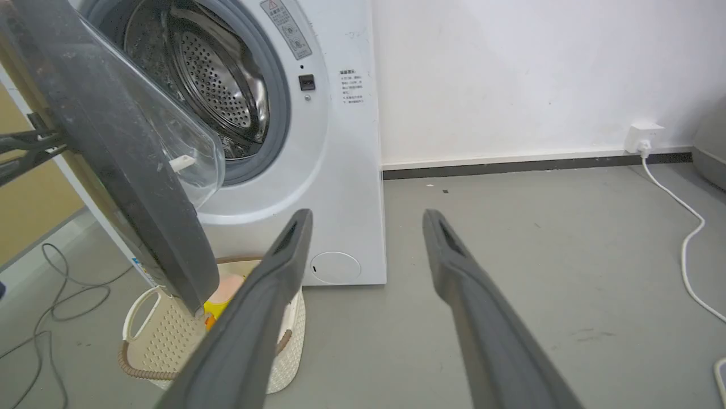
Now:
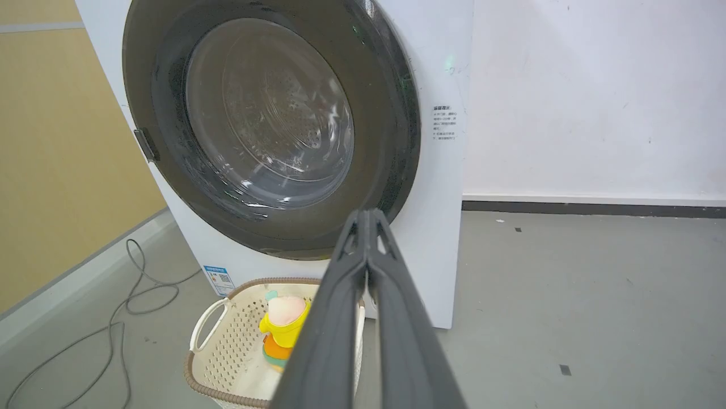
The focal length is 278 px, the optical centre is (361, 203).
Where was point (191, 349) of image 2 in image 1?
[125, 338]
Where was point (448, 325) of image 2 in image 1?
[383, 280]
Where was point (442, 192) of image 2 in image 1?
[359, 154]
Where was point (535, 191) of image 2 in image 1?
[458, 155]
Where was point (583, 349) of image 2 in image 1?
[499, 285]
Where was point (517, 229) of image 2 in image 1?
[445, 191]
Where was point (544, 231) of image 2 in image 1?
[468, 191]
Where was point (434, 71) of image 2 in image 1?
[335, 36]
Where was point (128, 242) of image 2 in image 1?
[44, 247]
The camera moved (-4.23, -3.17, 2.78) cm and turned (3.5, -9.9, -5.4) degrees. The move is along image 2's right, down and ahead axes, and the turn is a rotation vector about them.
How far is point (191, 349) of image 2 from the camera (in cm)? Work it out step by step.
In image 1: (125, 338)
Lens distortion: too large to triangulate
Depth ~ 47.6 cm
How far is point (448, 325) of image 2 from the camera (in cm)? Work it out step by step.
In image 1: (383, 280)
Lens distortion: small
Corrected for the turn = (383, 280) rotated by (-3.5, 9.9, 5.4) degrees = (425, 305)
Disparity in x = 425 - 448 = -23 px
Pixels from centre = 425 - 361 = 64 px
Depth = (focal length * move right - pixels from centre * move ahead) / disparity = (278 * (-4.23) - 64 * 2.78) / (-23) = (-1175.94 - 177.92) / (-23) = -1353.86 / (-23) = 58.9 cm
